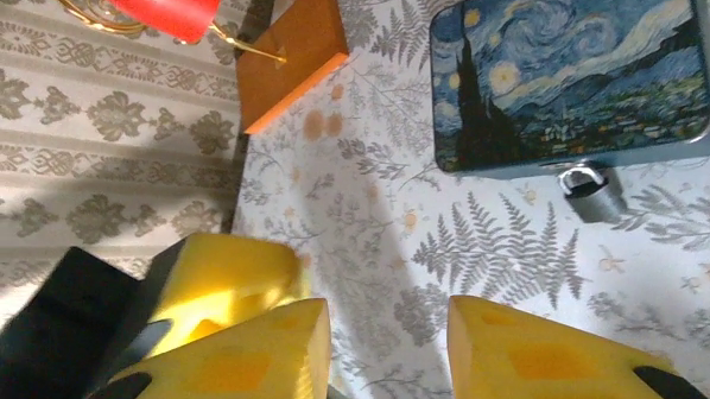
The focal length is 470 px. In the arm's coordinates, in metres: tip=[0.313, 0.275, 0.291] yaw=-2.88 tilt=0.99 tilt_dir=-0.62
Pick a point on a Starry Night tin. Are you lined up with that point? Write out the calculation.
Starry Night tin: at (578, 61)
Where the gripper would land if lowered straight down: (697, 279)
Gap right in the picture ≈ -0.026 m
Gap up in the picture ≈ 0.129 m
Picture right, in the arm's axes = (cos(yaw), sin(yaw)) = (cos(-2.88), sin(-2.88)) = (-0.966, -0.259)
Picture up, in the arm's axes = (-sin(yaw), cos(yaw)) = (0.259, -0.966)
Move = gap right × picture right + gap up × picture up = -0.026 × (-0.966, -0.259) + 0.129 × (0.259, -0.966) = (0.059, -0.118) m
Target = tip + move = (0.313, 0.275) + (0.059, -0.118) = (0.372, 0.157) m
Length of the move = √(0.059² + (-0.118)²) = 0.132 m
Lined up (within 0.02 m)? 0.132 ≥ 0.02, so no
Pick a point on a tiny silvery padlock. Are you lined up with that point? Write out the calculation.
Tiny silvery padlock: at (591, 197)
Where the gripper would land if lowered straight down: (697, 279)
Gap right in the picture ≈ -0.047 m
Gap up in the picture ≈ 0.054 m
Picture right, in the arm's axes = (cos(yaw), sin(yaw)) = (cos(-2.88), sin(-2.88)) = (-0.966, -0.259)
Picture up, in the arm's axes = (-sin(yaw), cos(yaw)) = (0.259, -0.966)
Move = gap right × picture right + gap up × picture up = -0.047 × (-0.966, -0.259) + 0.054 × (0.259, -0.966) = (0.059, -0.040) m
Target = tip + move = (0.313, 0.275) + (0.059, -0.040) = (0.372, 0.235) m
Length of the move = √(0.059² + (-0.040)²) = 0.071 m
Lined up (within 0.02 m)? 0.071 ≥ 0.02, so no
